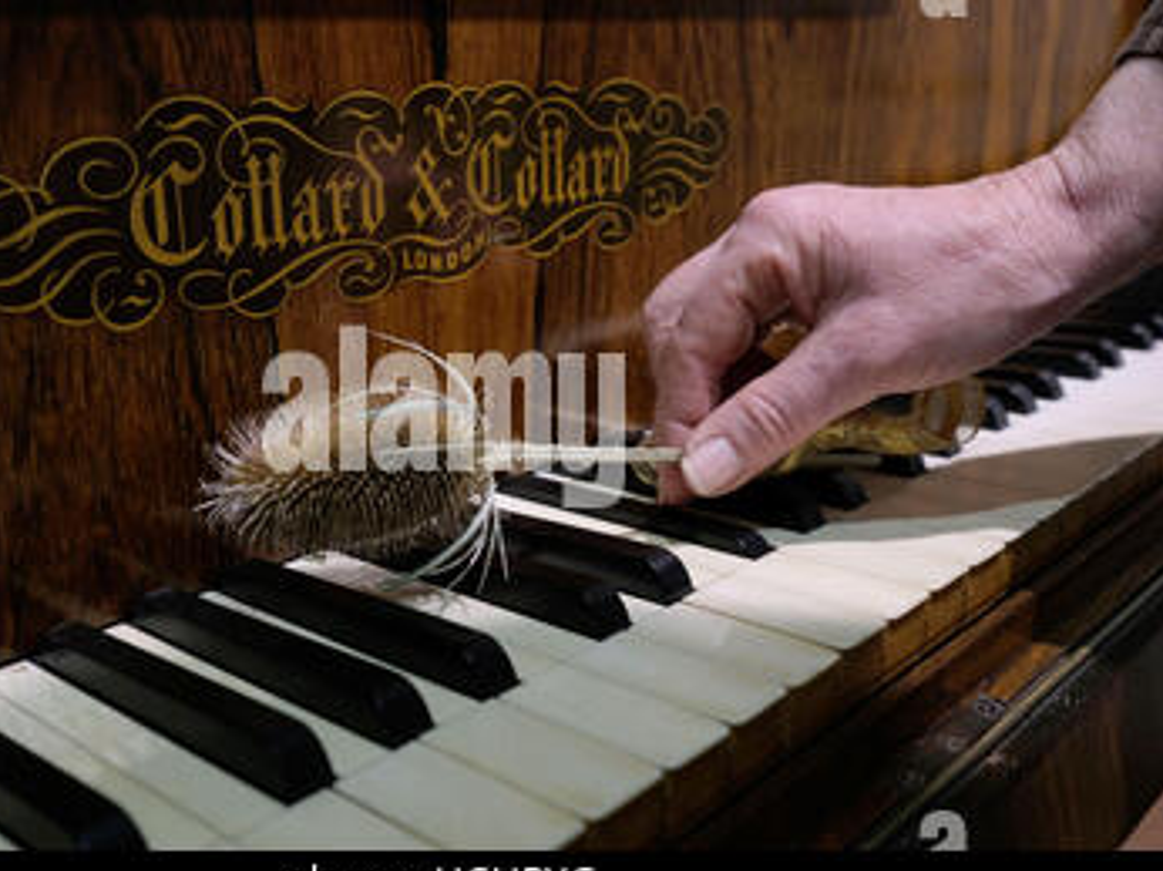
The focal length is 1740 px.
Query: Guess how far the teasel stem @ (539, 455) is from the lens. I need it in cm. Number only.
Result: 52.7
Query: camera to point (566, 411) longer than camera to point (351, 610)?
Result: yes
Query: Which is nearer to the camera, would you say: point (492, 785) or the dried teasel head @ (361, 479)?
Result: point (492, 785)
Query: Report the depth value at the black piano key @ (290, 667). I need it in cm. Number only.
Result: 47.3
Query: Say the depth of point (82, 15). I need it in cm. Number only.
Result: 47.7
